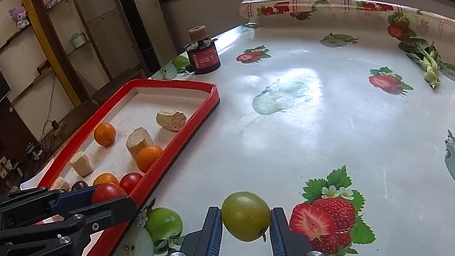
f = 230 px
In reality, the green fruit @ (246,221) is 2.6 cm wide.
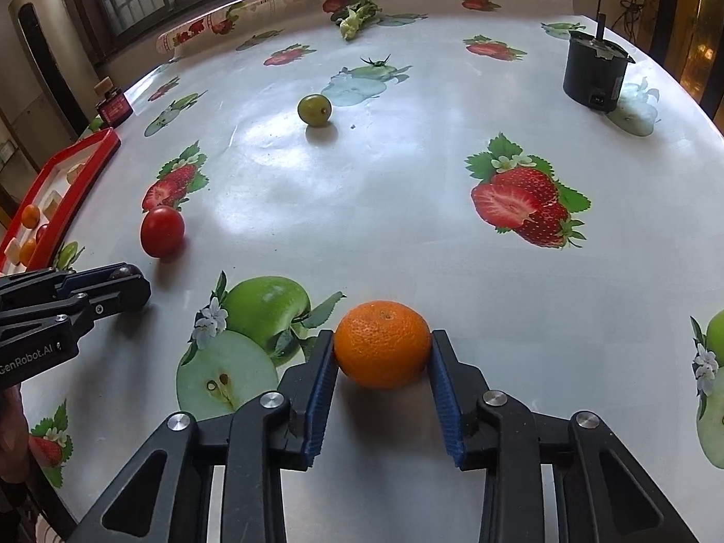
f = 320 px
In reality, the round orange mandarin @ (383,344) is 3.4 cm wide.
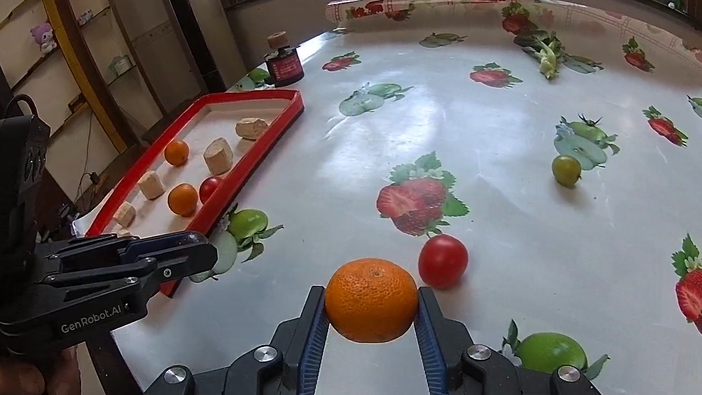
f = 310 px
In reality, the orange @ (370,300) is 3.4 cm wide.
